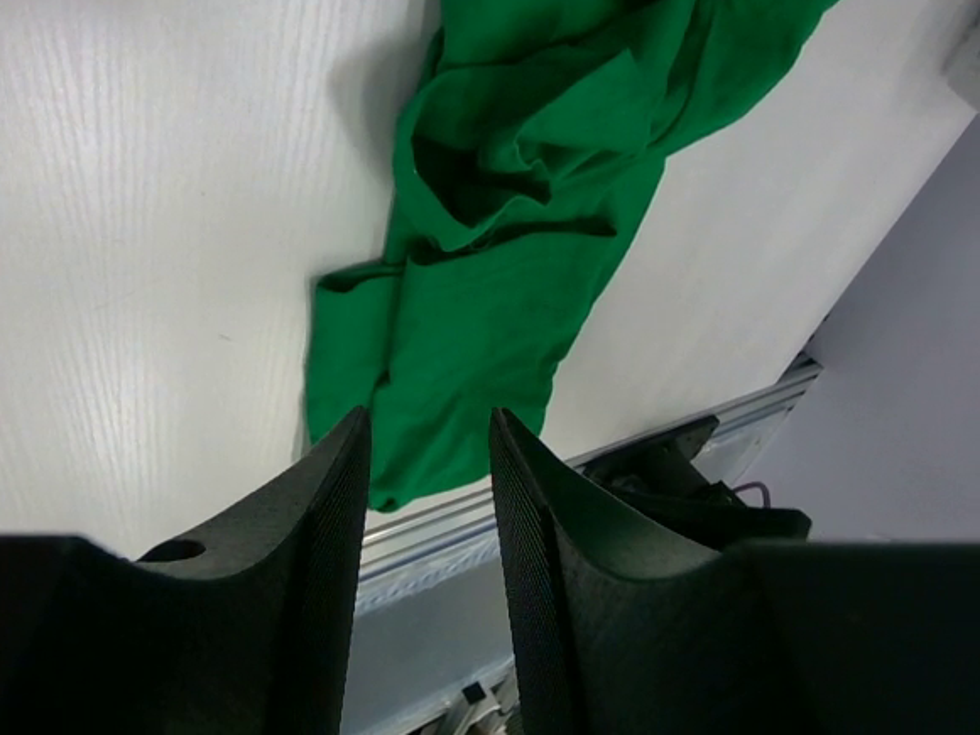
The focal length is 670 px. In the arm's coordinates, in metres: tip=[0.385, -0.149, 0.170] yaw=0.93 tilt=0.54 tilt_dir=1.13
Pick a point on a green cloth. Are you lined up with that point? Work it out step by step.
Green cloth: at (597, 46)
Where the gripper would land: (215, 127)
Error right in the picture ≈ 0.152 m
Error up in the picture ≈ 0.014 m
Picture right, in the arm's axes = (cos(yaw), sin(yaw)) = (cos(0.93), sin(0.93)) = (0.598, 0.802)
Picture up, in the arm's axes = (-sin(yaw), cos(yaw)) = (-0.802, 0.598)
Move = error right × picture right + error up × picture up = 0.152 × (0.598, 0.802) + 0.014 × (-0.802, 0.598) = (0.080, 0.130) m
Target = tip + move = (0.385, -0.149) + (0.080, 0.130) = (0.465, -0.019) m
Distance to move = √(0.080² + 0.130²) = 0.153 m
Lined up (within 0.02 m)? 0.153 ≥ 0.02, so no
